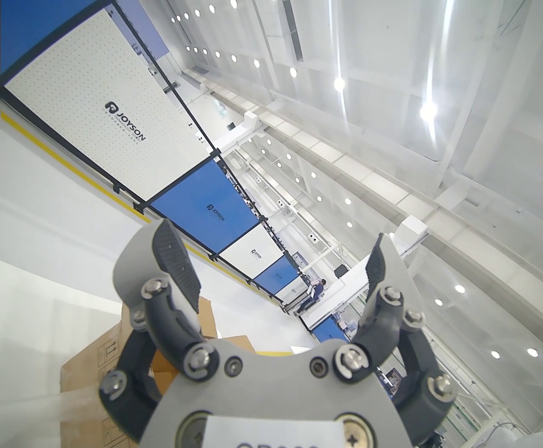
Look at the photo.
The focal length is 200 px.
Operator: What's the depth to the surface at (x=396, y=53)?
1. 1249 centimeters 2. 637 centimeters 3. 325 centimeters 4. 2449 centimeters
Robot: 2. 637 centimeters
Operator: is the surface at (x=338, y=10) nearer to camera compared to the surface at (x=367, y=241)
1. Yes 2. No
Robot: 1. Yes
Operator: Relative to the camera, is the surface at (x=208, y=39) nearer than the surface at (x=213, y=173)?
1. Yes 2. No
Robot: 2. No
Operator: Camera distance of the surface at (x=262, y=130)?
1. 2886 centimeters 2. 6290 centimeters 3. 608 centimeters 4. 1325 centimeters
Robot: 4. 1325 centimeters
Operator: How far away does the surface at (x=255, y=171) sit from the point where this was shot?
1. 829 centimeters 2. 1272 centimeters
Robot: 2. 1272 centimeters
